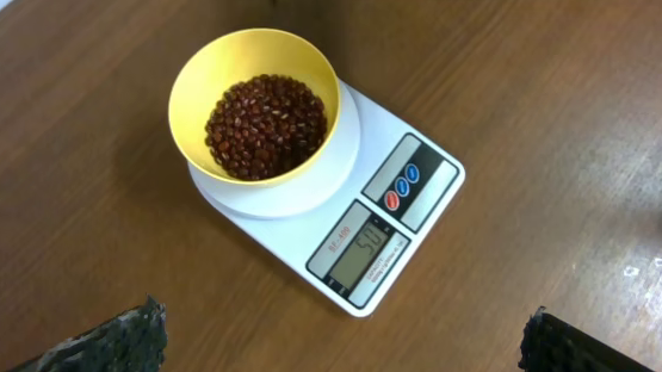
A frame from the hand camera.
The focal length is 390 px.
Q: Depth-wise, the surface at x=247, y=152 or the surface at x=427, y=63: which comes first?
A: the surface at x=247, y=152
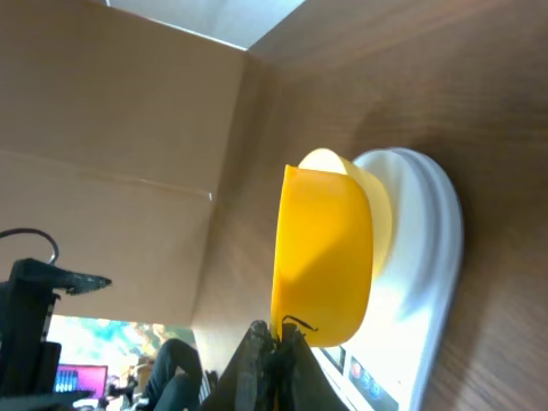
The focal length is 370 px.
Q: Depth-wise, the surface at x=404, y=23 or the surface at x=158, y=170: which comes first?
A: the surface at x=404, y=23
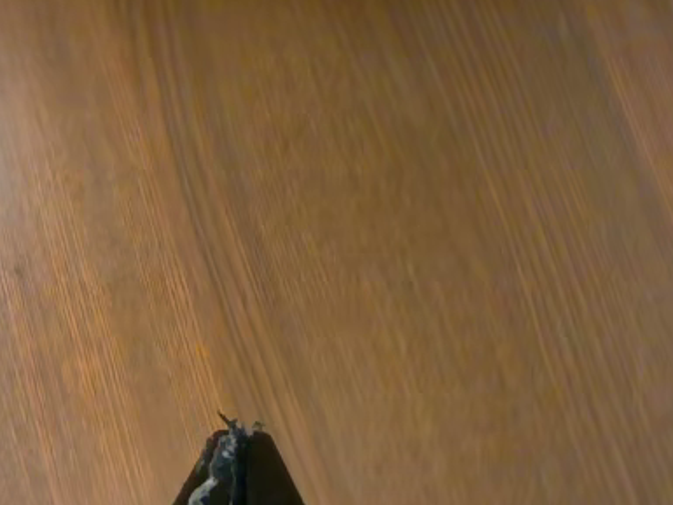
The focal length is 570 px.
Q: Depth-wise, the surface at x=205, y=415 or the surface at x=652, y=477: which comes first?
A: the surface at x=205, y=415
